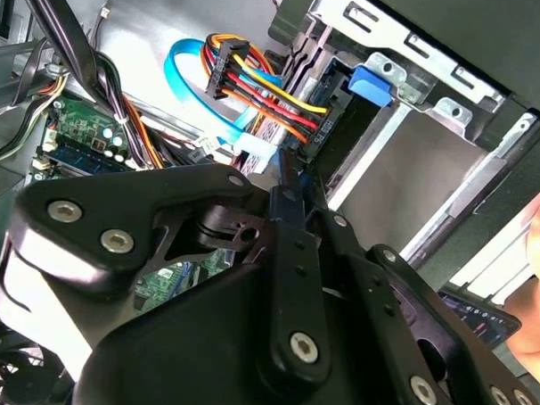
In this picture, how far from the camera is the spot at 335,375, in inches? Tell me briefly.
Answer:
Relative to the camera, the spot at 335,375 sits at a depth of 2.8 in.
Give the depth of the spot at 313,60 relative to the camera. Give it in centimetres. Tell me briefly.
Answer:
The spot at 313,60 is at a depth of 18.0 cm.
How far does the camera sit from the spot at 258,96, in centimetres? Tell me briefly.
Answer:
In camera coordinates, the spot at 258,96 has a depth of 14.2 cm.
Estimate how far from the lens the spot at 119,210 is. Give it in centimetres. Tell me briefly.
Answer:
The distance from the camera to the spot at 119,210 is 7.7 cm.
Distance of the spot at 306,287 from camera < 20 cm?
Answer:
yes
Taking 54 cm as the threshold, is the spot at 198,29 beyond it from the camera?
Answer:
no
